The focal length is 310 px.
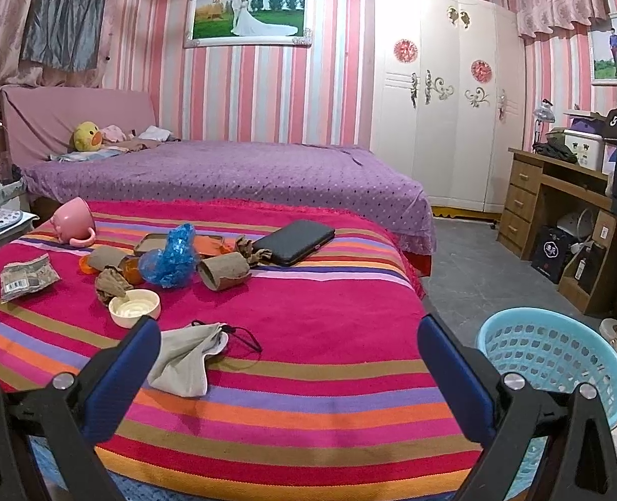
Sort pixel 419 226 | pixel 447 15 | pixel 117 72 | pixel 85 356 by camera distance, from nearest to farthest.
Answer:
pixel 85 356
pixel 419 226
pixel 447 15
pixel 117 72

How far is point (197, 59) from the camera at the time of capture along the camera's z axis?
103.63 inches

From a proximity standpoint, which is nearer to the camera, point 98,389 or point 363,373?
point 98,389

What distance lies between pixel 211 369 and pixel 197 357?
2.7 cm

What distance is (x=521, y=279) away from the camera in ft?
5.126

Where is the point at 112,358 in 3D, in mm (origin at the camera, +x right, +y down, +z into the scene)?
(-59, 34, 77)

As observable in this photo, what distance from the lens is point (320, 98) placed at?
2.829 m

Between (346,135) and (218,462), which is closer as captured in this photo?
(218,462)

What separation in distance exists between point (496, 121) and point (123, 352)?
3082 mm

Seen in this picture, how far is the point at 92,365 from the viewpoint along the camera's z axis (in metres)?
0.071

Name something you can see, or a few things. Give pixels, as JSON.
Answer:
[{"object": "basket", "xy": [554, 360]}]

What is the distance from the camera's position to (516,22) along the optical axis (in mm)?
1882

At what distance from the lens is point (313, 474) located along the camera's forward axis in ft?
0.586

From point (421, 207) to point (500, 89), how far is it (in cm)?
209.8

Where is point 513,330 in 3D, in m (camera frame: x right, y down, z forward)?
(0.306, 0.125, 0.381)

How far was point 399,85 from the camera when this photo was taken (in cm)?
222.2

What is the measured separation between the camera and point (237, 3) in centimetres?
238.1

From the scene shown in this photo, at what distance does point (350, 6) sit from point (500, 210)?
252.8 centimetres
